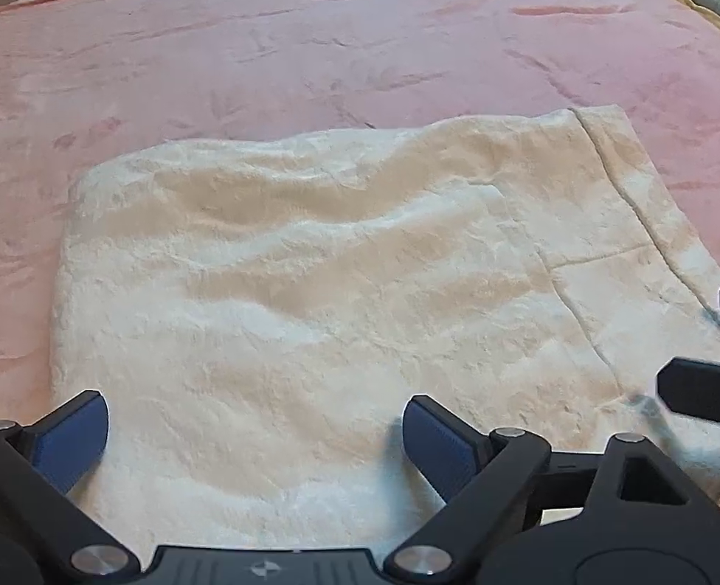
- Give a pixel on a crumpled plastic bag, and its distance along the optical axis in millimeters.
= not in this picture
